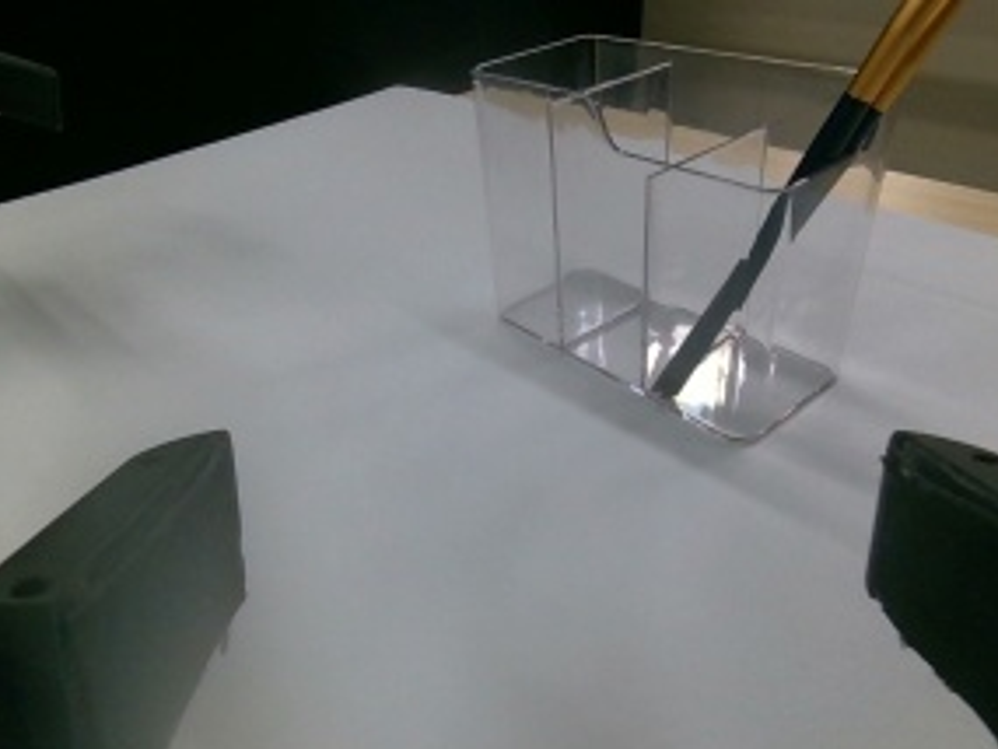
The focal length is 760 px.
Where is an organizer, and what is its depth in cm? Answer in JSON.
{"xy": [646, 134], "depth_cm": 27.3}
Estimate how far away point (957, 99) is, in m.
1.26
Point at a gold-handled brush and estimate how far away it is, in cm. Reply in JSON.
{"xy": [838, 148], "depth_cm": 20.2}
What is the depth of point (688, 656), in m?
0.18
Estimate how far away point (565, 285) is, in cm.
27.5
